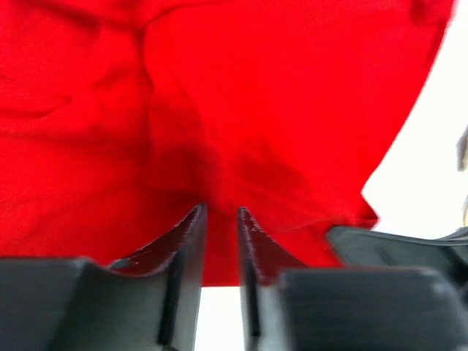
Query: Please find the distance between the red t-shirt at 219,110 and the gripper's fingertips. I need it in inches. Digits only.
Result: 2.1
